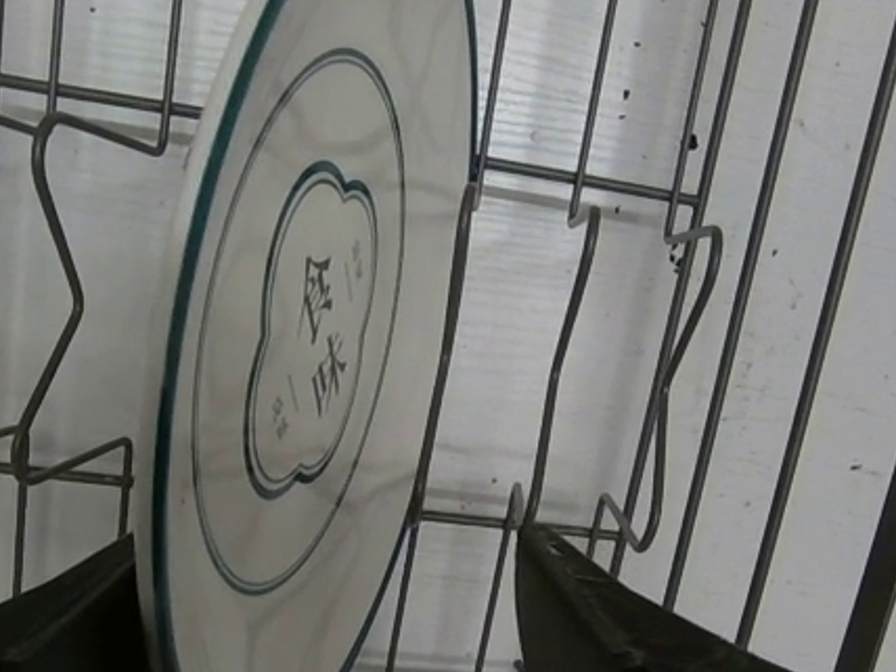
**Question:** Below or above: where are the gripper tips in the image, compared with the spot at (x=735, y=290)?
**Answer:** below

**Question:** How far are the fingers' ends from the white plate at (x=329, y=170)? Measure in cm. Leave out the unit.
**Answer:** 7.2

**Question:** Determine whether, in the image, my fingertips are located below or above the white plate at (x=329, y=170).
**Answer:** below

